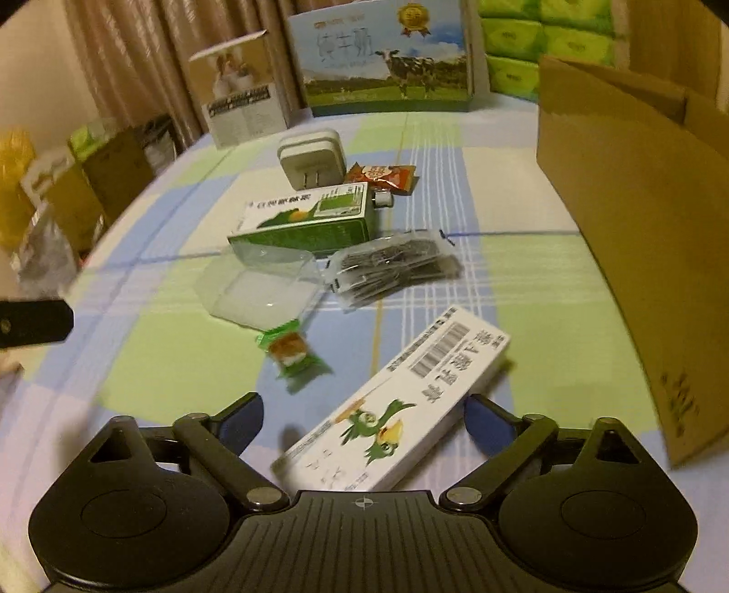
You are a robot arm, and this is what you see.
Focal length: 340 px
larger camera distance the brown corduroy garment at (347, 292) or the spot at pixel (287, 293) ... not in frame
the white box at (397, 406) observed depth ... 0.143 m
